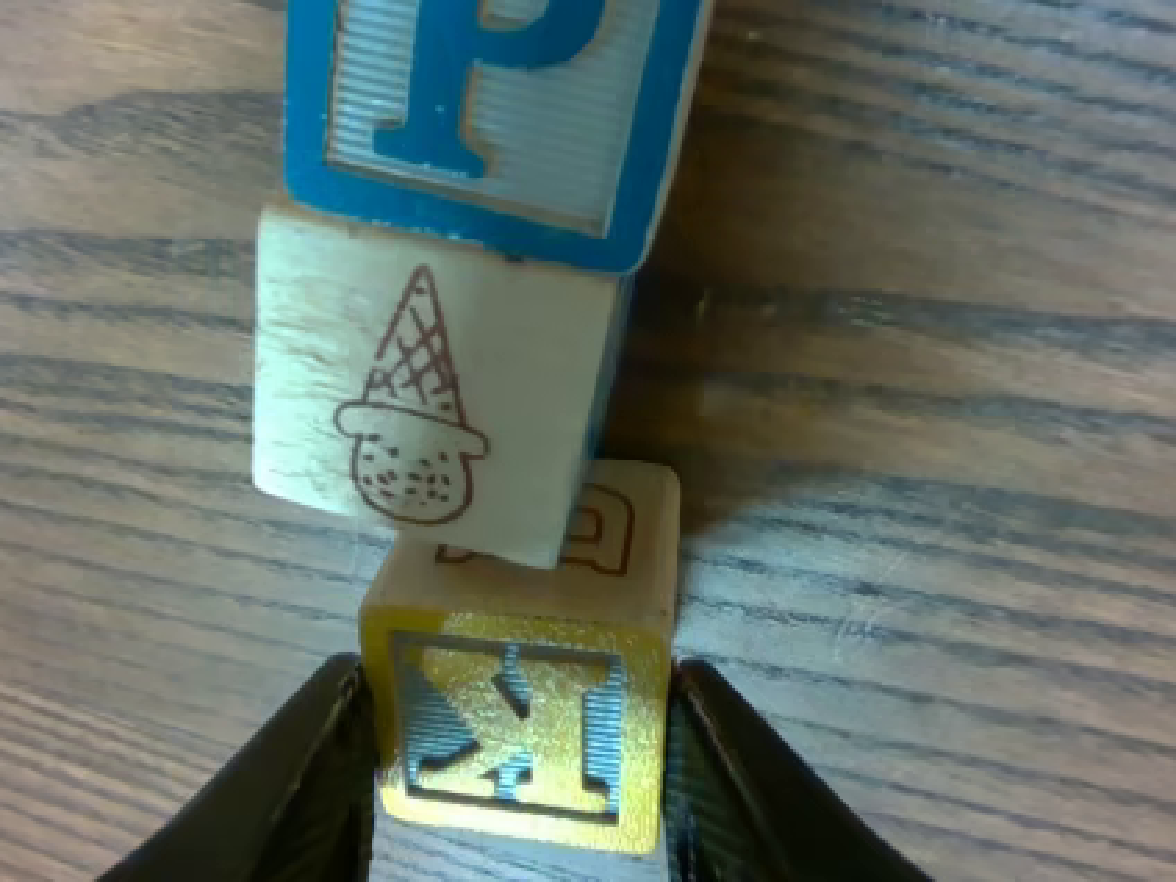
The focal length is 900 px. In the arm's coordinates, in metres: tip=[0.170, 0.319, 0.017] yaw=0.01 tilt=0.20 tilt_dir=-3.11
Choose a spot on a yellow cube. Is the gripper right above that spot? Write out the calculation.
Yellow cube: pixel (511, 650)
Spot straight below the gripper: (517, 709)
Error right in the picture: about 0.000 m
Error up in the picture: about 0.011 m
Picture right, in the arm's axes = (cos(yaw), sin(yaw)) = (cos(0.01), sin(0.01)) = (1.000, 0.010)
Picture up, in the arm's axes = (-sin(yaw), cos(yaw)) = (-0.010, 1.000)
Move = error right * picture right + error up * picture up = 0.000 * (1.000, 0.010) + 0.011 * (-0.010, 1.000) = (0.000, 0.011) m
New position = tip + move = (0.170, 0.319) + (0.000, 0.011) = (0.170, 0.330) m
Distance to move = sqrt(0.000^2 + 0.011^2) = 0.011 m
Lined up (within 0.02 m)? 0.011 < 0.02, so yes
